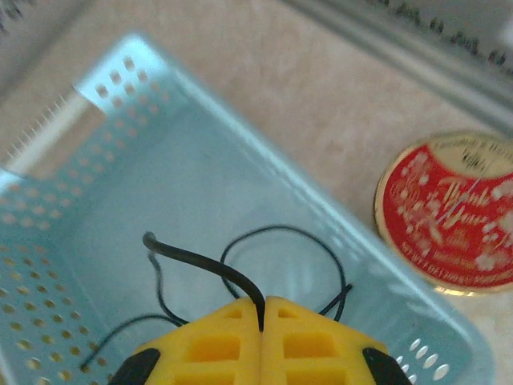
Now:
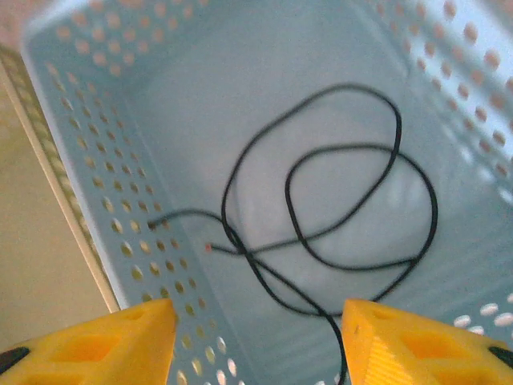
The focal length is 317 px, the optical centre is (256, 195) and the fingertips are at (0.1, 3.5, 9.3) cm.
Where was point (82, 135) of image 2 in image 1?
[10, 300]
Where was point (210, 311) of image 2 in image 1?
out of view
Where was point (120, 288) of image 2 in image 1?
out of view
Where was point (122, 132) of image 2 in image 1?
[54, 281]
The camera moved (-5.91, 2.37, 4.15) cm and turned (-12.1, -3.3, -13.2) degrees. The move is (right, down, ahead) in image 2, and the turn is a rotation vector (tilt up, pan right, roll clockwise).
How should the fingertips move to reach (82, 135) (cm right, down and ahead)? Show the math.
Same point in image 1: (10, 300)
Lens distortion: small
Corrected for the turn = (10, 300) rotated by (12.1, 3.3, 13.2) degrees = (35, 175)
Shift in x = 35 - 82 = -47 px
Pixels from centre = 35 - 256 = -221 px
Depth = (focal length × move right - pixels from centre × move ahead) / shift = (317 × (-5.91) - (-221) × 4.15) / (-47) = (-1873.47 - (-917.15)) / (-47) = -956.32 / (-47) = 20.3 cm
Right of the camera ≈ -11.3 cm
Down from the camera ≈ -3.9 cm
Offset = (right, down, depth) - fingertips = (-11.3, -3.9, 20.3) - (0.1, 3.5, 9.3) = (-11.4, -7.4, 11.0) cm
Is that point where the fingertips would close? no
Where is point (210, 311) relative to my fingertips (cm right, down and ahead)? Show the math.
Same point in image 1: out of view, so can't triangulate
Estimated depth ≈ 21.2 cm
Right of the camera = (x - centre x) × depth / focal length = (210 - 256) × 21.2 / 317 = -3.1 cm
Down from the camera = (y - centre y) × depth / focal length = (311 - 195) × 21.2 / 317 = 7.8 cm
Offset = (right, down, depth) - fingertips = (-3.1, 7.8, 21.2) - (0.1, 3.5, 9.3) = (-3.2, 4.3, 11.9) cm
Is that point where the fingertips would close? no
